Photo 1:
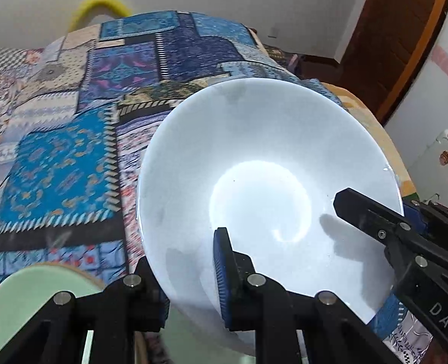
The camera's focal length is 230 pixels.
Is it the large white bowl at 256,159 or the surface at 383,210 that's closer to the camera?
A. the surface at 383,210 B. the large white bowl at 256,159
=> A.
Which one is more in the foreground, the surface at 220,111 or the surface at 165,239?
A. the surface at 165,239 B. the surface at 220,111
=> A.
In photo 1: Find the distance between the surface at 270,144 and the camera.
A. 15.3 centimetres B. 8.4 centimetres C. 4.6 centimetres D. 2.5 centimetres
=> A.
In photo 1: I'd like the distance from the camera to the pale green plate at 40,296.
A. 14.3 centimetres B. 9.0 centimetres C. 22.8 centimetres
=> A.
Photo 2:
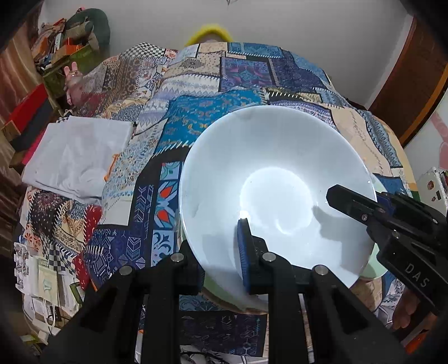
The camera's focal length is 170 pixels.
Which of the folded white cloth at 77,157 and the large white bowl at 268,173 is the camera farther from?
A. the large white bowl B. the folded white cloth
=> B.
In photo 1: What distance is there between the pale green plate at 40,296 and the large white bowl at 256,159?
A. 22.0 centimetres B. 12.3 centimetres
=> A.
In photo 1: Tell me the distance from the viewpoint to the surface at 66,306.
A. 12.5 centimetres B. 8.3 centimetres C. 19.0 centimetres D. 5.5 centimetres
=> D.
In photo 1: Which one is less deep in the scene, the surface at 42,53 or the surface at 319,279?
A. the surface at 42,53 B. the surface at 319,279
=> B.
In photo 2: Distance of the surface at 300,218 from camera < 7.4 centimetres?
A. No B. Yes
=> A.
